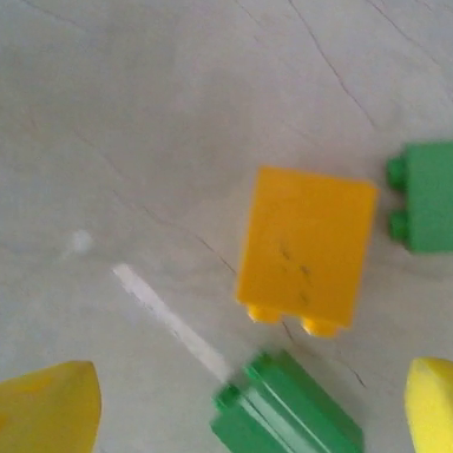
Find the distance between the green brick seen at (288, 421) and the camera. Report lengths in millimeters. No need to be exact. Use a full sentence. The distance from the camera to the green brick seen at (288, 421) is 140 mm.
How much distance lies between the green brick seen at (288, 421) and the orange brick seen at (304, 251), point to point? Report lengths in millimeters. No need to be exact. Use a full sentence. From the green brick seen at (288, 421) to the orange brick seen at (304, 251) it is 57 mm.
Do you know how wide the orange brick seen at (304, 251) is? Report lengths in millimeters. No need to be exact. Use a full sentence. In reality, the orange brick seen at (304, 251) is 31 mm wide.
